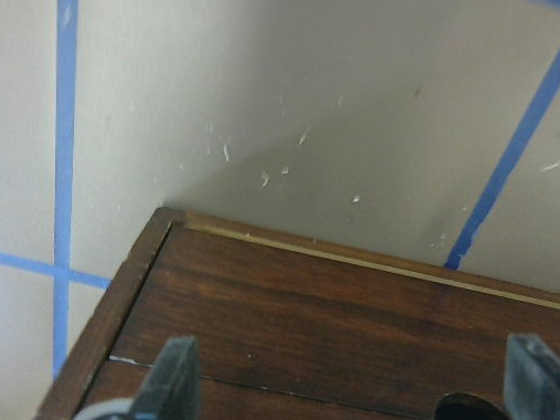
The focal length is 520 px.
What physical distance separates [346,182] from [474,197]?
7.4 cm

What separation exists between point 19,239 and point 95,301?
0.063 metres

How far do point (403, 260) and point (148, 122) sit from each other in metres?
0.169

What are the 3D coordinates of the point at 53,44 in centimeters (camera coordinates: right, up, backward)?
(-11.4, 8.4, -27.0)

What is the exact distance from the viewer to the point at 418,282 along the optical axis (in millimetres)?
299

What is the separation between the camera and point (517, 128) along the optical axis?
0.264m

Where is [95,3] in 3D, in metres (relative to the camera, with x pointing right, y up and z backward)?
(-0.089, 0.100, -0.257)

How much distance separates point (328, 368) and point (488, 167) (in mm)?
141

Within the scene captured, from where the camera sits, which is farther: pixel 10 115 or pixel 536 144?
pixel 10 115

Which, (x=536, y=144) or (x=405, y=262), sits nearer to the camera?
(x=536, y=144)

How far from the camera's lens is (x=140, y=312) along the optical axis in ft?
0.780

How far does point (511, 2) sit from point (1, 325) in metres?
0.384

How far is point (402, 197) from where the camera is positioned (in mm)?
293

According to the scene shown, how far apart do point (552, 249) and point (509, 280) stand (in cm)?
3.2

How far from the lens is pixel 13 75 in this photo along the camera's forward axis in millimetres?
281

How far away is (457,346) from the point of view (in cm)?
26.2

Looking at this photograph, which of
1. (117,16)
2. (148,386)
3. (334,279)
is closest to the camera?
(148,386)

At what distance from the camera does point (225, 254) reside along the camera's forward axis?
284 mm

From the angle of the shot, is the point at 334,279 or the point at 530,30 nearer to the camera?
the point at 530,30

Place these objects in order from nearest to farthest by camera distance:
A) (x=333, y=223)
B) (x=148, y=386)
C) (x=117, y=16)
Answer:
(x=148, y=386) → (x=117, y=16) → (x=333, y=223)

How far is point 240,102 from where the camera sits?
10.79 inches

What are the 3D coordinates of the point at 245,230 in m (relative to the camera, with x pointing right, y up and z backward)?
(-0.020, -0.012, -0.306)

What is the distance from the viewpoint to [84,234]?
331 mm
